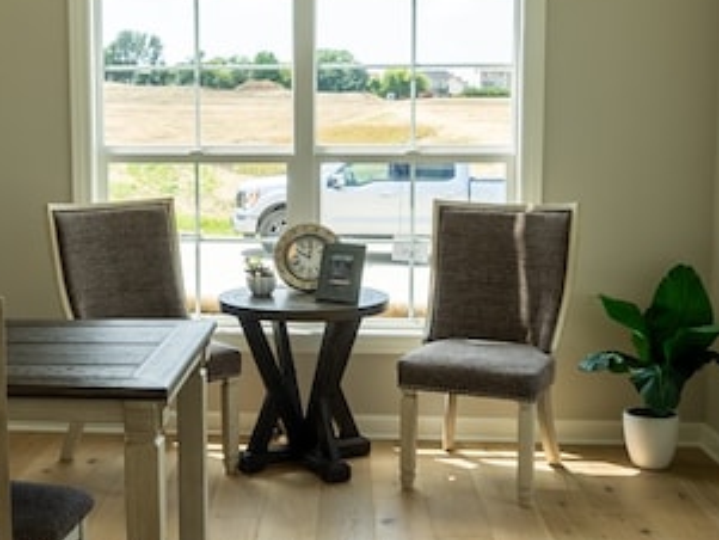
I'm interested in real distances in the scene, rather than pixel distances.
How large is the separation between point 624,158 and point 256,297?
5.26 ft

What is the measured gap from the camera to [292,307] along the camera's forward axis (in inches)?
155

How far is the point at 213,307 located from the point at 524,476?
155cm

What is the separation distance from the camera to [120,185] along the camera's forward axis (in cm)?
458

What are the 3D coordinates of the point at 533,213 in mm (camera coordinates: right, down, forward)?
(665, -218, 4242)

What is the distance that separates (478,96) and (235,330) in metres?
1.42

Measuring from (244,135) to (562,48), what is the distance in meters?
1.34

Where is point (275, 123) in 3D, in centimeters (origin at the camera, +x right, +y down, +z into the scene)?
(-36, -62, 454)

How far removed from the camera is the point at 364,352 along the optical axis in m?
4.56

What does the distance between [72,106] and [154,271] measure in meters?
0.81

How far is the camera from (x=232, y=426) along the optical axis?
405cm

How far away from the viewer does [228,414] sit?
4075mm

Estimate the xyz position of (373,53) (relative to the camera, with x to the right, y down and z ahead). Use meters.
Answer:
(0.06, -0.90, 4.49)

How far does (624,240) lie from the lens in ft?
14.8

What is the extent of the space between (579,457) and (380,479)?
0.86m

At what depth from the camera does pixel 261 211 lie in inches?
180

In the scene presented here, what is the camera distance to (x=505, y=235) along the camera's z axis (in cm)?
426

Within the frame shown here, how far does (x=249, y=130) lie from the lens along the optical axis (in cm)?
455
